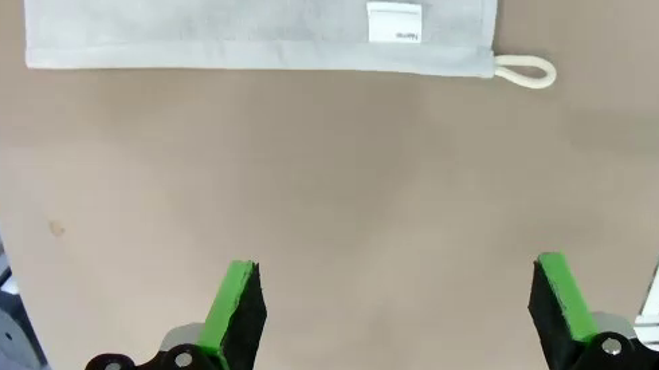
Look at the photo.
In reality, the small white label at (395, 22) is 3.1 centimetres wide.
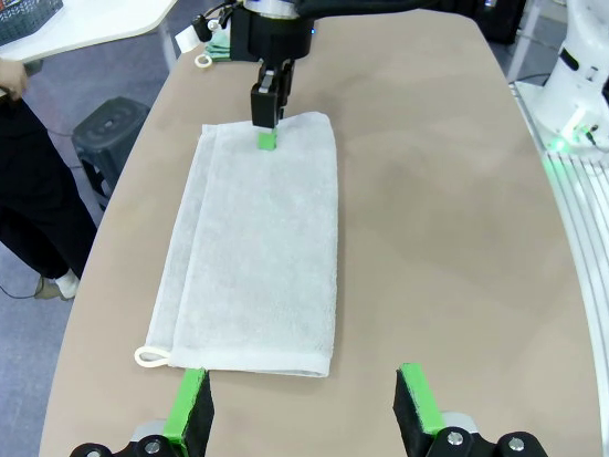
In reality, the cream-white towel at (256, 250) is 19.0 centimetres wide.
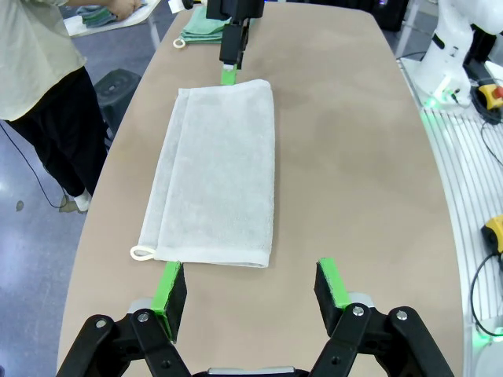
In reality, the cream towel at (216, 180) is 19.1 centimetres wide.
